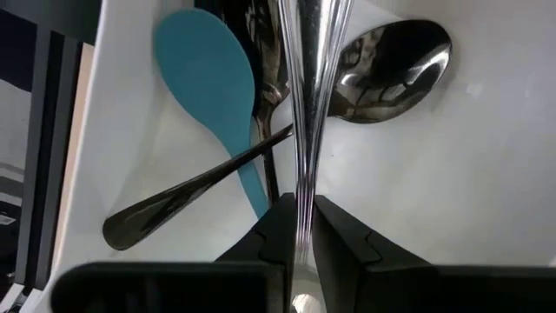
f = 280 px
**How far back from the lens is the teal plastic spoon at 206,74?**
114 millimeters

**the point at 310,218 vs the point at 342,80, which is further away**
the point at 342,80

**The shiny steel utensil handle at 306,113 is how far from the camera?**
89 millimeters

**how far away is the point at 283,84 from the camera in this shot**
128 millimeters

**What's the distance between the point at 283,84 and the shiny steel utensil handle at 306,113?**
44 millimeters

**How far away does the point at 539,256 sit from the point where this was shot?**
164 millimeters

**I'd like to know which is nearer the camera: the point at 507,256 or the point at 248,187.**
the point at 248,187

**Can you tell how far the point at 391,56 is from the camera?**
125 millimeters

